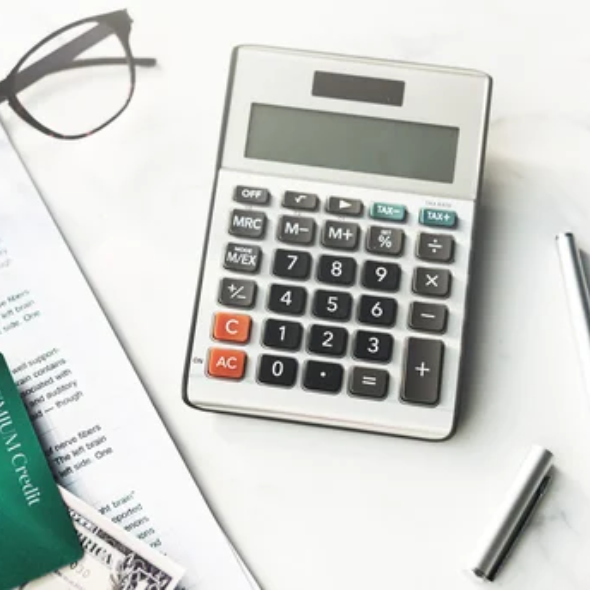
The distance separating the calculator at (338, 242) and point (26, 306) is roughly 0.125 meters.
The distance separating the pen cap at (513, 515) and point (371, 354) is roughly 0.079 meters.
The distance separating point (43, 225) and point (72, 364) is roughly 0.061 meters.
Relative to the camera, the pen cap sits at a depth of 0.573 meters.
